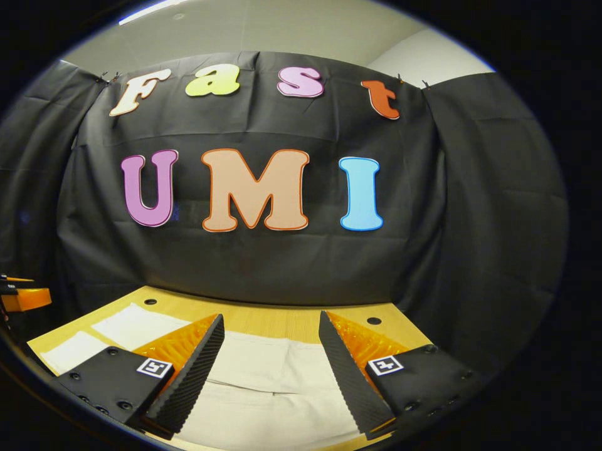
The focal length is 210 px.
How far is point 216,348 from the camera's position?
0.343 ft

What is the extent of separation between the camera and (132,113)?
46.0 cm

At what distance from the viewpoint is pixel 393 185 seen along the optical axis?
64.6cm

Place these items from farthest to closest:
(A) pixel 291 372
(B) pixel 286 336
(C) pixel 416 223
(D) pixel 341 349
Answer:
(C) pixel 416 223
(B) pixel 286 336
(A) pixel 291 372
(D) pixel 341 349

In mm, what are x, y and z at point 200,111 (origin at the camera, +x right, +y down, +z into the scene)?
(-324, -454, 519)

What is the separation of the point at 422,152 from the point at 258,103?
65.3cm

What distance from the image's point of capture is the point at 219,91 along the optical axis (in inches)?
20.65

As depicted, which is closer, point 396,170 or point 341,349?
point 341,349

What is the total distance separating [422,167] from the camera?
65.5 cm

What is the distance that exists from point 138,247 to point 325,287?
0.69 m

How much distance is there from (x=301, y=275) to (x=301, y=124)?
21.68 inches

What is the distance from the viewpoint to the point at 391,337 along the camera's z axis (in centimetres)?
47.4

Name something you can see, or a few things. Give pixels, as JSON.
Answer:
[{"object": "trousers", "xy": [270, 389]}]

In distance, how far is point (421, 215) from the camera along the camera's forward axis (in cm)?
67.4

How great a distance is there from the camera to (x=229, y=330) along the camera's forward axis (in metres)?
0.46

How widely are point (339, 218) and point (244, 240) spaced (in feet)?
0.99

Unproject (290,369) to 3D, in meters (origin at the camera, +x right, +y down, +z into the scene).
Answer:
(-0.009, 0.365, 0.342)

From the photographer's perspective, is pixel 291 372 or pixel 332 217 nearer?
pixel 291 372
